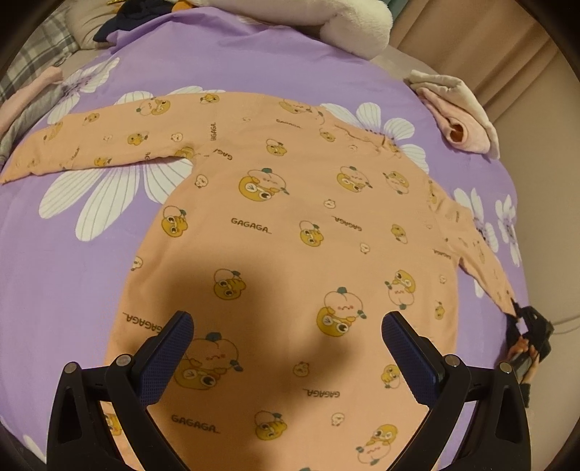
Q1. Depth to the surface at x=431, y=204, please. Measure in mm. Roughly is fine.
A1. 289

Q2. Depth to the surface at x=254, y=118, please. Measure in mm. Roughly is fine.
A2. 236

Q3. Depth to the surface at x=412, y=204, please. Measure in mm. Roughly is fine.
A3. 272

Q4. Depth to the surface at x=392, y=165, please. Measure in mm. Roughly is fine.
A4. 292

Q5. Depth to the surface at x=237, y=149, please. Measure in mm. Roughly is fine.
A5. 208

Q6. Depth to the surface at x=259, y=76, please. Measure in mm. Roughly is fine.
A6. 286

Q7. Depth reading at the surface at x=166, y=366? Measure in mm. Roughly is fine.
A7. 74

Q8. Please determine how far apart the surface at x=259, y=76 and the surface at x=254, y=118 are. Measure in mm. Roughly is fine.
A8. 137

